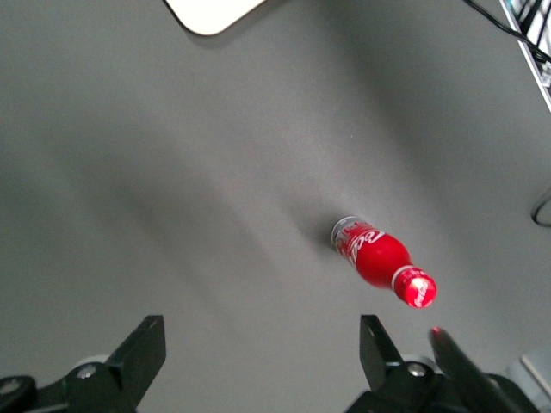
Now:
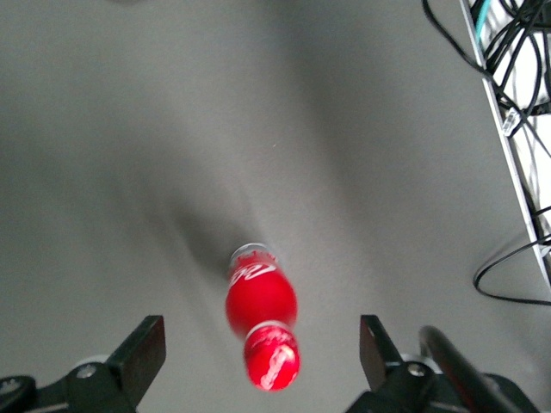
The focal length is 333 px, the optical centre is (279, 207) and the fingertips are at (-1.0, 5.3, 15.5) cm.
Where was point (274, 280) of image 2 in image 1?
[389, 240]
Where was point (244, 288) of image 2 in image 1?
[370, 249]
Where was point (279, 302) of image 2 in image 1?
[399, 254]
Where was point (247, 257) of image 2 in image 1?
[353, 228]
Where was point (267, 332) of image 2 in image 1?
[408, 272]
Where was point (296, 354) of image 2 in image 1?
[433, 282]
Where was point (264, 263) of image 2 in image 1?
[374, 230]
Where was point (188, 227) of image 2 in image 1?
[295, 215]
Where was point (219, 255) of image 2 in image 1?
[322, 231]
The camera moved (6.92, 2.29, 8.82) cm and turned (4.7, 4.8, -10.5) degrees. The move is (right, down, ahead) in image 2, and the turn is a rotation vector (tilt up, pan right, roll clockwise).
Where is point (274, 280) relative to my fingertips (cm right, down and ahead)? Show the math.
Match in image 1: (389, 240)
Lens distortion: small
With the camera's turn undone = (389, 240) rotated by (-4.7, -4.8, 10.5) degrees = (350, 284)
Shift in x = 350 − 274 = 76 px
Pixels from centre = 350 − 279 = 71 px
Depth = (focal length × move right − pixels from centre × move ahead) / shift = (333 × 6.92 − 71 × 8.82) / 76 = (2304.36 − 626.22) / 76 = 1678.14 / 76 = 22.1 cm
Right of the camera = (x − centre x) × depth / focal length = (274 − 279) × 22.1 / 333 = -0.3 cm
Down from the camera = (y − centre y) × depth / focal length = (280 − 207) × 22.1 / 333 = 4.8 cm
Offset = (right, down, depth) − fingertips = (-0.3, 4.8, 22.1) − (-1.0, 5.3, 15.5) = (0.7, -0.5, 6.6) cm
Is that point where the fingertips would close? no
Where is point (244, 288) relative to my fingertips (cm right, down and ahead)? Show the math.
Match in image 1: (370, 249)
Lens distortion: small
With the camera's turn undone = (370, 249) rotated by (-4.7, -4.8, 10.5) degrees = (330, 289)
Shift in x = 330 − 244 = 86 px
Pixels from centre = 330 − 279 = 51 px
Depth = (focal length × move right − pixels from centre × move ahead) / shift = (333 × 6.92 − 51 × 8.82) / 86 = (2304.36 − 449.82) / 86 = 1854.54 / 86 = 21.6 cm
Right of the camera = (x − centre x) × depth / focal length = (244 − 279) × 21.6 / 333 = -2.3 cm
Down from the camera = (y − centre y) × depth / focal length = (288 − 207) × 21.6 / 333 = 5.3 cm
Offset = (right, down, depth) − fingertips = (-2.3, 5.3, 21.6) − (-1.0, 5.3, 15.5) = (-1.3, 0.0, 6.1) cm
Is that point where the fingertips would close? no
